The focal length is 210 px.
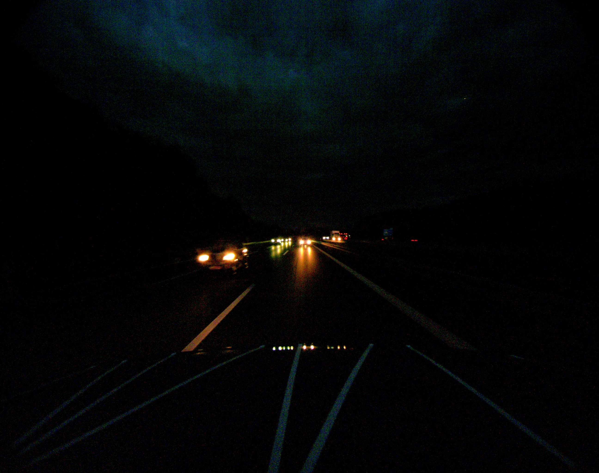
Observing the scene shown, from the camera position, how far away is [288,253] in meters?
21.2

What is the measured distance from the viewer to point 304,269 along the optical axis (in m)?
10.5

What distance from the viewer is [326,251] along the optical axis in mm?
21640

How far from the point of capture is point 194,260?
1707 cm

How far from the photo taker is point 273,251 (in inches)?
992

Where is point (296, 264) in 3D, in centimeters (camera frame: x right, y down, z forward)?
(-26, 153, 1264)

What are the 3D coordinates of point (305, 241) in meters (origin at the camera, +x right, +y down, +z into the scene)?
(0.88, 0.49, 39.65)

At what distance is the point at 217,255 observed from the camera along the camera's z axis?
8.88 meters

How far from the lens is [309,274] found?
9.15 metres

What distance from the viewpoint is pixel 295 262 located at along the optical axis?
44.9 ft

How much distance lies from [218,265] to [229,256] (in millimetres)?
550

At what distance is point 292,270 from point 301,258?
551cm

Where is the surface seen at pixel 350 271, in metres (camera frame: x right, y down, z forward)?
(2.33, 1.50, 9.79)

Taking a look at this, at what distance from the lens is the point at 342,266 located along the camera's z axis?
11.4 metres
